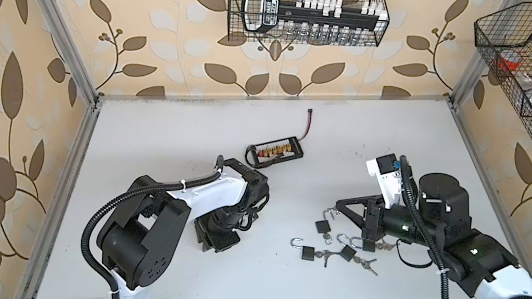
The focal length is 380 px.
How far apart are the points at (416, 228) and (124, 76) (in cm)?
95.2
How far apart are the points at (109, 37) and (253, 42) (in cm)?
41.5
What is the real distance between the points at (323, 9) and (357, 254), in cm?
56.7
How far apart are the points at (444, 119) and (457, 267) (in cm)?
75.7
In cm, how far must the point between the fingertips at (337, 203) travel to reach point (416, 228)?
15.4
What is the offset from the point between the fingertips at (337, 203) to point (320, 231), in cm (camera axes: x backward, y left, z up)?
-19.0, -0.1, -10.0
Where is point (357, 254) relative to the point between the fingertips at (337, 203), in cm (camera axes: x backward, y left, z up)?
-15.6, -8.3, -14.6
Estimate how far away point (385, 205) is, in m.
0.67
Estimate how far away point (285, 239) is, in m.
0.94
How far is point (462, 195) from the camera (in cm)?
56.2
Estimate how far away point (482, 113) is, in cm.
115.6
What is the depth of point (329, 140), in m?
1.12
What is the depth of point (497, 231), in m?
0.95
